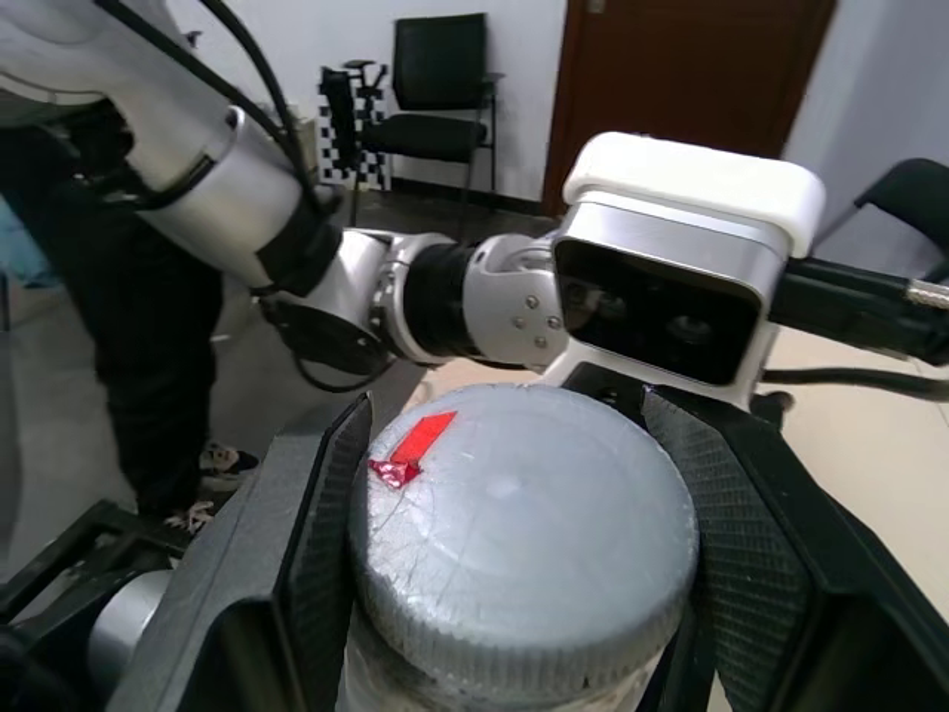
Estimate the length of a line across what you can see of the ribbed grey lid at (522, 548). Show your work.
True span ~ 4.3 cm
Opposite edges: (350, 548), (697, 548)
Apparent span = 697 - 350 = 347 px
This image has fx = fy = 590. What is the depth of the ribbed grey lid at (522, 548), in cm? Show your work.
Depth = focal length * true span / apparent span = 590 * 4.3 / 347 = 7.3 cm
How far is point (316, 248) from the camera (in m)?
0.288
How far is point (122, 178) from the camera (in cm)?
24.4
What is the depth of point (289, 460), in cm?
7.4
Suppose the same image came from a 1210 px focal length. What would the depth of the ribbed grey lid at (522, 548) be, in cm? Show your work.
Depth = focal length * true span / apparent span = 1210 * 4.3 / 347 = 15.0 cm
